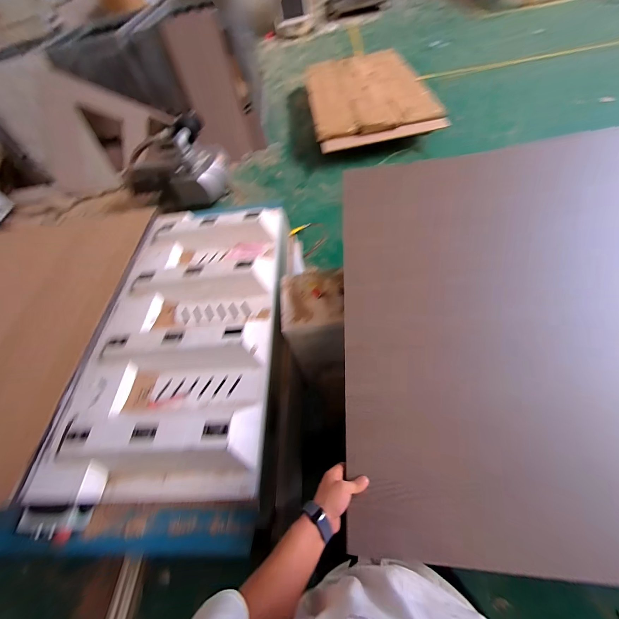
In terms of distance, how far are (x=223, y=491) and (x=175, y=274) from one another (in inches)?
31.75

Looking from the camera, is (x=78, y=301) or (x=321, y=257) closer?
(x=78, y=301)

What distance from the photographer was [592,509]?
24.99 inches

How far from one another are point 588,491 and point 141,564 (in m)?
1.675

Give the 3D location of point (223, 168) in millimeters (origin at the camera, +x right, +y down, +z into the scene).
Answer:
(-793, -1298, 2510)

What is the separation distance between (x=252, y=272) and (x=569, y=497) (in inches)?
43.37

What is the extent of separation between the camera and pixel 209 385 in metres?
0.891

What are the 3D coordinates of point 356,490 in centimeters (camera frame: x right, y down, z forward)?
(9.1, 34.5, 52.2)

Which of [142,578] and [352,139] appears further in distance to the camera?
[352,139]

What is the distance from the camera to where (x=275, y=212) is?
1.255m

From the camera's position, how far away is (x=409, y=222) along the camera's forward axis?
103.2 centimetres

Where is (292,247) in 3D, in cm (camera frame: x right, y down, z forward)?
(-9.9, -34.8, 154.4)

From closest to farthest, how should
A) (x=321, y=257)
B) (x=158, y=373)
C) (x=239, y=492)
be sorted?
(x=239, y=492) → (x=158, y=373) → (x=321, y=257)

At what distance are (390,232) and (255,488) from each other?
37.62 inches

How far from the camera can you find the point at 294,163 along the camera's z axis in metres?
2.599

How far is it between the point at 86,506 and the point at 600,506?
4.226 feet

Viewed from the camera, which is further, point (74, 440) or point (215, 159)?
point (215, 159)

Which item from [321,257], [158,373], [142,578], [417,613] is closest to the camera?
[417,613]

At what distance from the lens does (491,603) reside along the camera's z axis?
107.7cm

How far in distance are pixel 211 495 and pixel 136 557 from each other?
0.908 m

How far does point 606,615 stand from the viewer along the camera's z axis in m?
1.001

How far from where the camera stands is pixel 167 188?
2.471 metres

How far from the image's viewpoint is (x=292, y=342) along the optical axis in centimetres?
104.1
